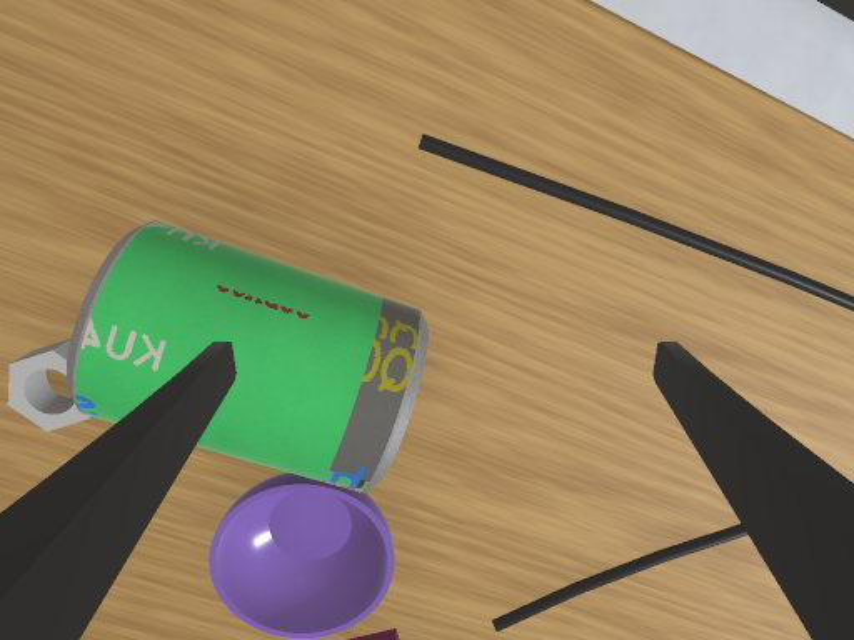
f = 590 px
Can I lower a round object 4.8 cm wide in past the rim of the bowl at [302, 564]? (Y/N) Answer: Y.
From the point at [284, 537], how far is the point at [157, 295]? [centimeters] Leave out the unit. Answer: 15.2
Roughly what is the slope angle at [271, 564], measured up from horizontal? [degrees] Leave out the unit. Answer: 37
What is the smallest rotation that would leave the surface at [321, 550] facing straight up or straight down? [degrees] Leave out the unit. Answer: 2
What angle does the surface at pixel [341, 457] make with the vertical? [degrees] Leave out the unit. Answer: 72
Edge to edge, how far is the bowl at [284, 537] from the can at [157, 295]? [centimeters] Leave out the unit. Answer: 1.2
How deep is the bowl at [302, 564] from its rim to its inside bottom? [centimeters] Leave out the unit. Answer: 2.8
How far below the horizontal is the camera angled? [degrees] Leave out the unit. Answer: 73
